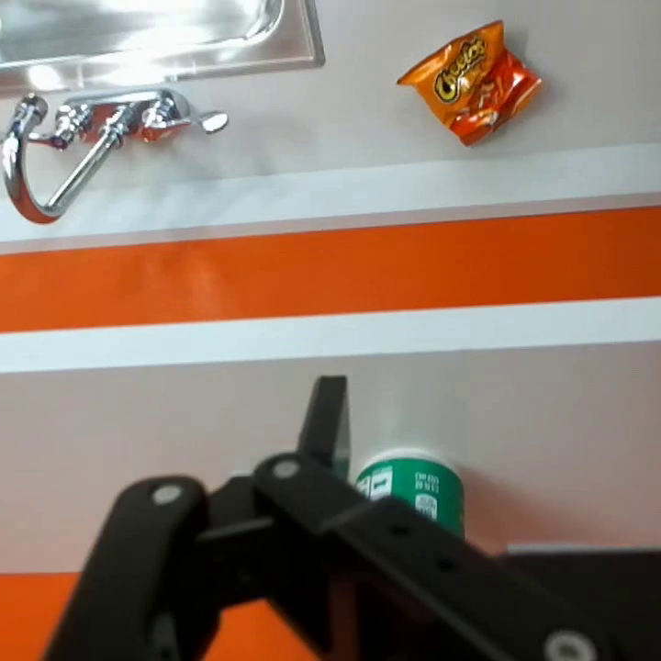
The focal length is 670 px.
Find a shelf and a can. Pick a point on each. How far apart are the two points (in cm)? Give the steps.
Shelf: at (84, 441), depth: about 34.2 cm
Can: at (426, 481), depth: about 32.4 cm
Offset in the image plane: about 17.4 cm
Depth offset = 34.2 - 32.4 = 1.8 cm
Straight-line distance = sqrt(offset in the image plane^2 + depth offset^2) = sqrt(17.4^2 + 1.8^2) = 17.5 cm
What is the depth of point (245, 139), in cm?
78.2
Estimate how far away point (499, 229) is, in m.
0.706
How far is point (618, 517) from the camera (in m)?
0.370
